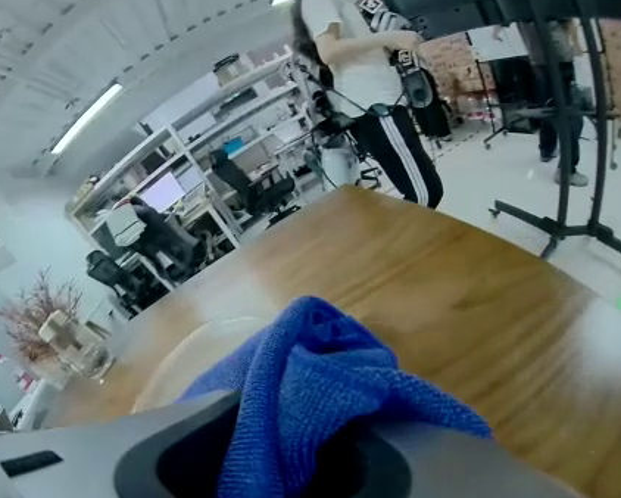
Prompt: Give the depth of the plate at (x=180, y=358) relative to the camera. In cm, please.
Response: It's 21.9 cm away.

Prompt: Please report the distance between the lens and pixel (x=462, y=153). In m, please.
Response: I'd say 2.154 m.

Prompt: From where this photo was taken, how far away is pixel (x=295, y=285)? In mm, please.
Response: Depth: 264 mm.

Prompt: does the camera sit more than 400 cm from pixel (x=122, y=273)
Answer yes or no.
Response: No

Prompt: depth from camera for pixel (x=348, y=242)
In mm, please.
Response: Close to 291 mm.

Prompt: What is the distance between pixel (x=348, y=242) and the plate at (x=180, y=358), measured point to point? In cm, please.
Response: Approximately 25.7 cm.

